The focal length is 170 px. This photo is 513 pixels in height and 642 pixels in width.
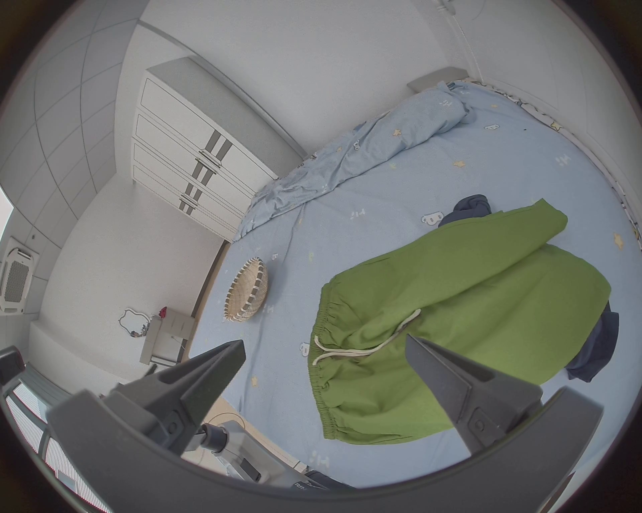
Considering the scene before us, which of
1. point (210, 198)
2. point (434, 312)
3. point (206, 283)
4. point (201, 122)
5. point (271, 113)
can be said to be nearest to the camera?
point (434, 312)

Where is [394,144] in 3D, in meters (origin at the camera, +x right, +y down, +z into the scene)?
(0.267, -0.405, 0.528)

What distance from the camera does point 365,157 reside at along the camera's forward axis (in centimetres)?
60.2

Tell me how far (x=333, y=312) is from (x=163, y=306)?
3355mm

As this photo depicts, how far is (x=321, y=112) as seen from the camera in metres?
1.249

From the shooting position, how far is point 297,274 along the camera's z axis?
1.870 feet

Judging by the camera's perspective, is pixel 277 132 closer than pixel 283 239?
No

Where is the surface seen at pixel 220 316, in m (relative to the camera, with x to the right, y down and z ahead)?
(-0.540, 0.321, 0.830)

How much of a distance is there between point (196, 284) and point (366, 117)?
359.4 cm

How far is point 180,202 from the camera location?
177.5cm

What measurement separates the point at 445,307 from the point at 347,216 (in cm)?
40.5

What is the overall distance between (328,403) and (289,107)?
190.2 centimetres

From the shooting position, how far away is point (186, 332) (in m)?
2.355

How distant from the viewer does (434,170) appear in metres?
0.404

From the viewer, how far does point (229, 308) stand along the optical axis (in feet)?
2.200

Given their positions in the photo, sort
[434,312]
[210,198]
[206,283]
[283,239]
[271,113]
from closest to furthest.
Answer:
[434,312] → [283,239] → [271,113] → [210,198] → [206,283]

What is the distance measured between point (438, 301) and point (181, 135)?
189.8 centimetres

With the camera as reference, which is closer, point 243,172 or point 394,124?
point 394,124

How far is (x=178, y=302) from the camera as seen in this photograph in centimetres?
248.8

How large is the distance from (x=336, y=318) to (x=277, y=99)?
1779 millimetres

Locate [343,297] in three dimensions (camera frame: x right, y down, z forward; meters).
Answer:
(0.053, 0.092, 0.392)

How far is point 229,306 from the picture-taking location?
0.678 meters
